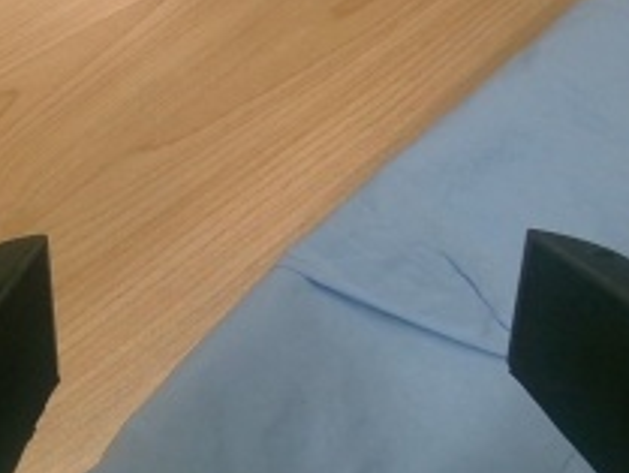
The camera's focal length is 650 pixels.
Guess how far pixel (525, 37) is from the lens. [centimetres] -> Maybe 24.7 centimetres.
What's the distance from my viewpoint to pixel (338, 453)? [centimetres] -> 16.4 centimetres or so.
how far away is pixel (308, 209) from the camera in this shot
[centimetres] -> About 20.4 centimetres.
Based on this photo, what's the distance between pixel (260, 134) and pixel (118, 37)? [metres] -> I'd say 0.067 metres.
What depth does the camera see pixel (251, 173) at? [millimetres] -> About 208 millimetres.
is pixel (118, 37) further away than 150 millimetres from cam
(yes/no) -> Yes.
